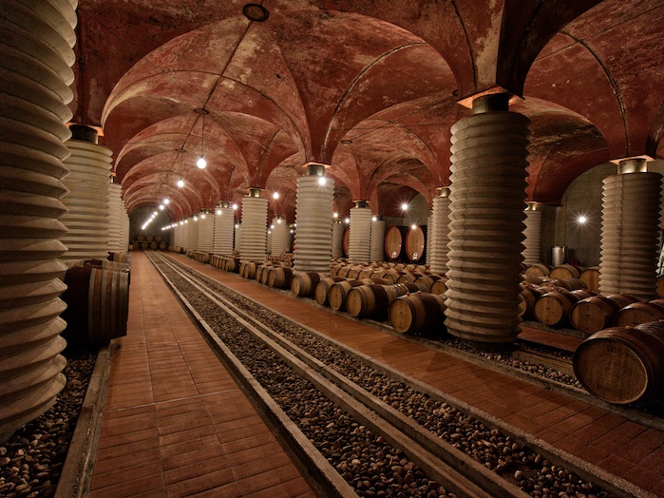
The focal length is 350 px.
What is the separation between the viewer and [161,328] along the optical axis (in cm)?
607

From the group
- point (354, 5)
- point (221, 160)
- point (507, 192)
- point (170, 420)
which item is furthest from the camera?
point (221, 160)

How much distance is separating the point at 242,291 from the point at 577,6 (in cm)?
1001

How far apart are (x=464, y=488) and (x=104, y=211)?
943cm

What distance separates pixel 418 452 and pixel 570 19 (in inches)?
269

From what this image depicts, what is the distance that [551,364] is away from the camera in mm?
4610

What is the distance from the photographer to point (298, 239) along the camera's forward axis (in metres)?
11.4

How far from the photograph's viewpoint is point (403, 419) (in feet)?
9.89

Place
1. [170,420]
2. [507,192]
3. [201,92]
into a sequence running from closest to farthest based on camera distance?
[170,420]
[507,192]
[201,92]

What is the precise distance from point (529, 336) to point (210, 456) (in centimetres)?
586

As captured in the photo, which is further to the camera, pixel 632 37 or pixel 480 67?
pixel 632 37

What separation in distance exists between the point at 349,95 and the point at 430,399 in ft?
30.3

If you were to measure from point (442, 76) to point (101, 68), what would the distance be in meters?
8.55

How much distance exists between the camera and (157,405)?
10.7 feet

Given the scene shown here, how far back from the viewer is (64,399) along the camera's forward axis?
3166mm

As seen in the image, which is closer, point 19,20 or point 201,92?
point 19,20

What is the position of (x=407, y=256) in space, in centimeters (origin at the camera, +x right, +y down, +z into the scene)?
(472, 45, 2203)

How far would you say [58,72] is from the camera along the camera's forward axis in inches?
105

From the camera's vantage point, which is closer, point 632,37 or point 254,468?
point 254,468

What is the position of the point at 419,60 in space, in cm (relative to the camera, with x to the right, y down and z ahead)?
(223, -481, 893)

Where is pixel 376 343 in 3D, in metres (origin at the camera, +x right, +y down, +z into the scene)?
(0.71, 1.52, 5.61)

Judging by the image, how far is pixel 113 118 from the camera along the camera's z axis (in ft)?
42.9

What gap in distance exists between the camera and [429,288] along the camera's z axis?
8.46 metres
